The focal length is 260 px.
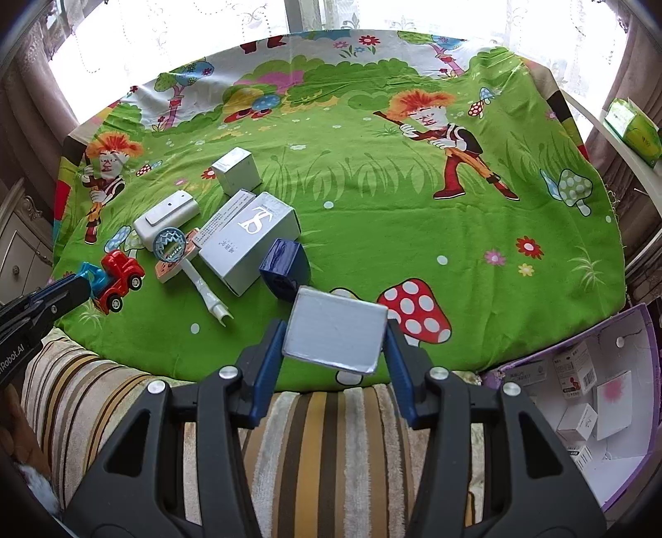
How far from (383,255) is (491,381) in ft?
0.461

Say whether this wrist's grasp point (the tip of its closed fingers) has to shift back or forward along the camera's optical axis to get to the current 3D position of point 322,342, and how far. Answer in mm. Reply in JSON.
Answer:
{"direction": "back", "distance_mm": 23}

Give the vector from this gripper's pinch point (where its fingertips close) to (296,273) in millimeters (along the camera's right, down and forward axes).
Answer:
(-28, -25, 46)

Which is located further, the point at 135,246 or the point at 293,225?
the point at 135,246

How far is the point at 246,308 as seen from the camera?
8.01 inches

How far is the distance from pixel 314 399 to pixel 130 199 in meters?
0.416

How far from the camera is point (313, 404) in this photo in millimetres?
139

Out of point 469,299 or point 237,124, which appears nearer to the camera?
point 469,299

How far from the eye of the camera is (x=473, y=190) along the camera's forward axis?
0.254 meters

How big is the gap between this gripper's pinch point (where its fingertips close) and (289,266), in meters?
0.057

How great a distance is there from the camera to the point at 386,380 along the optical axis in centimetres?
16.4

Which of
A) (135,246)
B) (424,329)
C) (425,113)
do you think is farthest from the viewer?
(425,113)

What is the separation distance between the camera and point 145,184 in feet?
1.093

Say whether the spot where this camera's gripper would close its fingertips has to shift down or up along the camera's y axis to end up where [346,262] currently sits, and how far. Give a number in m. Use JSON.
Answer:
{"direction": "up", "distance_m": 0.032}

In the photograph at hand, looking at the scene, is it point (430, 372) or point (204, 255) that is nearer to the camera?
point (430, 372)

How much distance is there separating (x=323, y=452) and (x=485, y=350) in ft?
0.459

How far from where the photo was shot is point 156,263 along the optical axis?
0.787 feet

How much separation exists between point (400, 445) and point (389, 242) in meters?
0.166

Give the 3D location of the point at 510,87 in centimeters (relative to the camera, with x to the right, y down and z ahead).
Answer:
(27.5, -26.7, 25.9)

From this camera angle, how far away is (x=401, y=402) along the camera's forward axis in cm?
7.7

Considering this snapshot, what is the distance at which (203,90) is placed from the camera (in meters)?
0.406

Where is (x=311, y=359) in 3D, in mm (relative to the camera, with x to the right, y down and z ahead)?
(-10, 44, 104)

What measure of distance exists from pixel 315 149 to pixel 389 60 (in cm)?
29.2

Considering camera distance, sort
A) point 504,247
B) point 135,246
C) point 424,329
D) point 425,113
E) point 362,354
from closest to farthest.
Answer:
point 362,354
point 424,329
point 504,247
point 135,246
point 425,113

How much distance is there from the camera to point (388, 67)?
0.386 metres

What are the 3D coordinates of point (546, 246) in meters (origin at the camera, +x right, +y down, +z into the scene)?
(0.227, -0.011, 0.204)

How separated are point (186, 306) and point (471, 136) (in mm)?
424
